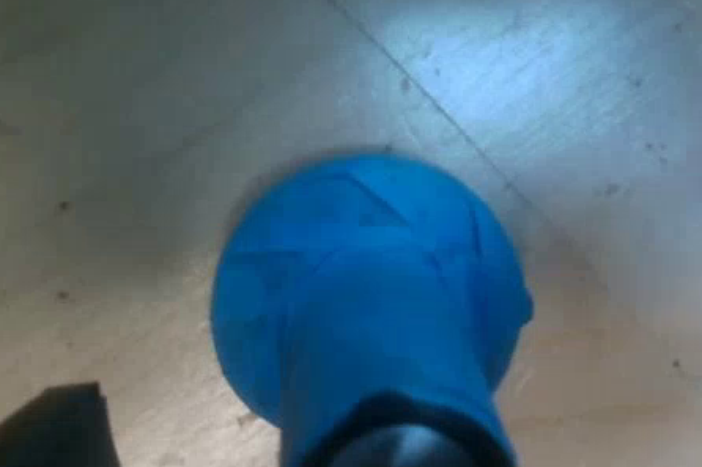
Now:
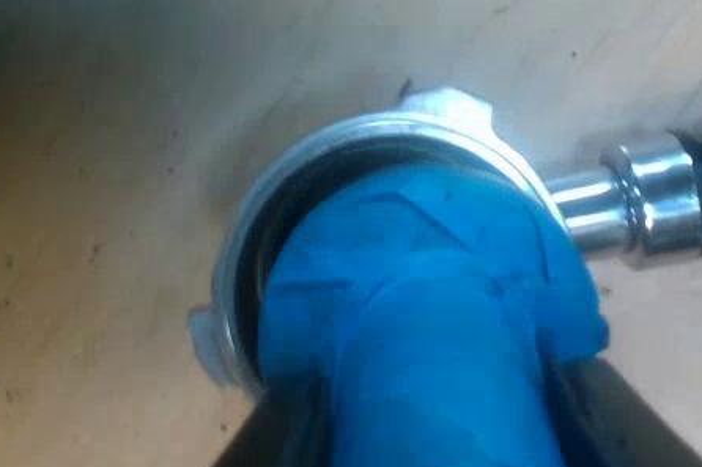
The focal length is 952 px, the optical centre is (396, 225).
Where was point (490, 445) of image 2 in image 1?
moved
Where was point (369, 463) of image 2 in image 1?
moved
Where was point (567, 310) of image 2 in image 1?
moved
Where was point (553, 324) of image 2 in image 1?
moved
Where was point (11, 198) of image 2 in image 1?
out of view
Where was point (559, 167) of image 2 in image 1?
out of view
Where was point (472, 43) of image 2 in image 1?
out of view
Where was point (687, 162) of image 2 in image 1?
out of view
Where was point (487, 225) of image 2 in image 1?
moved
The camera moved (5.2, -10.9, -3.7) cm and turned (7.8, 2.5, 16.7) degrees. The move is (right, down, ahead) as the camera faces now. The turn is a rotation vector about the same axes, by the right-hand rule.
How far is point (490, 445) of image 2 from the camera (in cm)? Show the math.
Match in image 1: it moved, so can't triangulate
Estimated depth ≈ 8.7 cm
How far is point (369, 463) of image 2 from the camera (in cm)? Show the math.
Match in image 1: it moved, so can't triangulate
Estimated depth ≈ 8.9 cm
